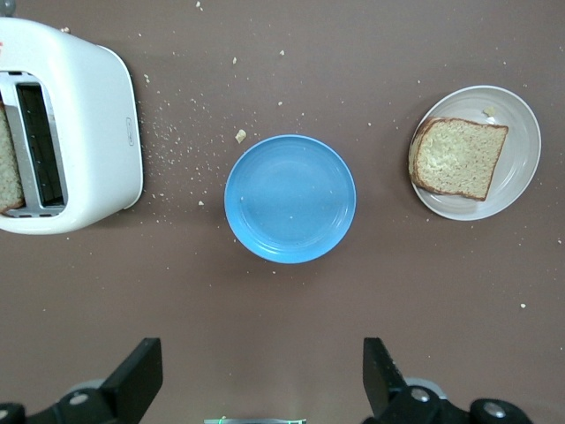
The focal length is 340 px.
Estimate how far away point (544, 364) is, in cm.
62.3
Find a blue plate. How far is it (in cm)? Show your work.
Position in the image: (289, 199)
Opposite edges: (224, 199), (355, 199)
Size in the image = 355 - 224 = 131 px
Actual size: about 19.7 cm
Depth = focal length * actual size / size in the image = 340 * 19.7 / 131 = 51.1 cm
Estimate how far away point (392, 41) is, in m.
0.482
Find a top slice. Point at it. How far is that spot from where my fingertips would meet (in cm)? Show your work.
Where the fingertips would meet: at (264, 345), depth: about 16.4 cm
Top slice: at (454, 155), depth: about 49.0 cm
Ahead = object depth - fingertip depth = 49.0 - 16.4 = 32.6 cm
Right of the fingertips: about 25.3 cm
Down from the fingertips: about -15.0 cm
Straight-line distance = sqrt(ahead^2 + right^2 + down^2) = sqrt(32.6^2 + 25.3^2 + (-15.0)^2) = 43.9 cm
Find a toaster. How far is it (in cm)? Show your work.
Position in the image: (67, 97)
Opposite edges: (71, 34), (71, 230)
Size in the image = 230 - 34 = 196 px
Actual size: about 21.4 cm
Depth = focal length * actual size / size in the image = 340 * 21.4 / 196 = 37.1 cm
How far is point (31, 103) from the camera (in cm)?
36.6
